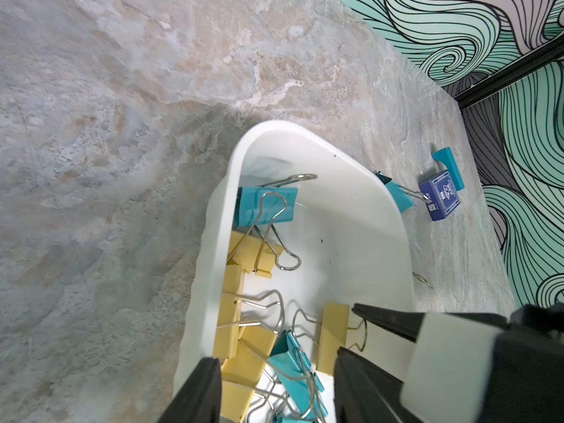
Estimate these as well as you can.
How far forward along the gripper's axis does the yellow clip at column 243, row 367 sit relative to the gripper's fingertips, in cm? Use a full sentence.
To be level with the yellow clip at column 243, row 367, the gripper must still advance 4.3 centimetres.

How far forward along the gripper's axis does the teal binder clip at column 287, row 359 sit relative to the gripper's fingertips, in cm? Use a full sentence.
To be level with the teal binder clip at column 287, row 359, the gripper must still advance 6.0 centimetres.

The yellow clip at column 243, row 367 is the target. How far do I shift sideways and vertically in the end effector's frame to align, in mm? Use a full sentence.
Aligning the claw with the yellow clip at column 243, row 367 in gripper coordinates takes 20 millimetres to the left and 58 millimetres down.

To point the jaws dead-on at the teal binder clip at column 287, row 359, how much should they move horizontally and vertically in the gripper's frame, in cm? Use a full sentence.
To center the teal binder clip at column 287, row 359 on the tool axis, the gripper moves 0.8 centimetres to the right and 7.4 centimetres down.

